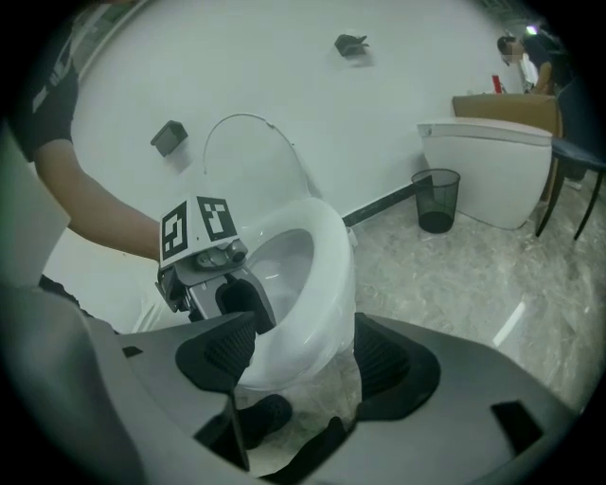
Is the spot at pixel (323, 316) nearer the camera than the spot at pixel (369, 143) is?
[A] Yes
[B] No
Answer: A
How far from the camera would you say the spot at pixel (401, 326) is?
[A] 3.3 cm
[B] 6.0 cm
Answer: B
What distance is the spot at pixel (344, 364) from the camera at?
[A] 21.0 cm
[B] 38.0 cm
[C] 68.6 cm
Answer: B
If I'm looking through this camera, how far away is the spot at pixel (430, 192)?
[A] 21.6 cm
[B] 103.0 cm
[C] 47.2 cm
Answer: C
How far into the scene is the spot at pixel (367, 306), counting from the camera?
[A] 209.2 cm
[B] 49.8 cm
[C] 80.3 cm
[D] 129.6 cm
Answer: B
Depth of the spot at pixel (304, 192) from the viewer?
[A] 28.4 cm
[B] 47.2 cm
[C] 78.3 cm
[D] 130.0 cm
Answer: B
